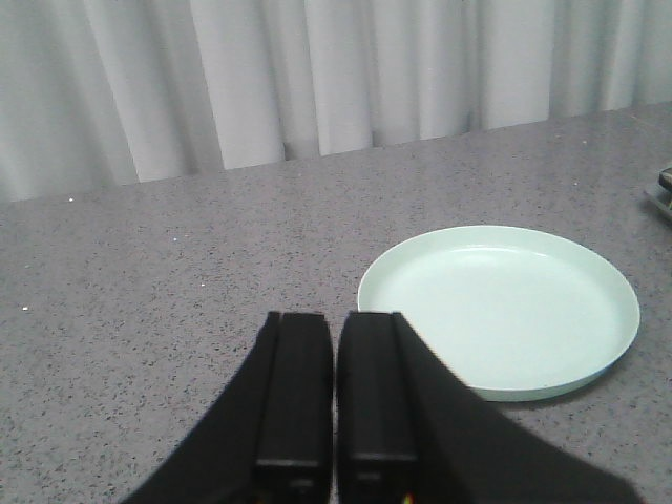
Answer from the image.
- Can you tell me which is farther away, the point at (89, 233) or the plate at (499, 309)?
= point at (89, 233)
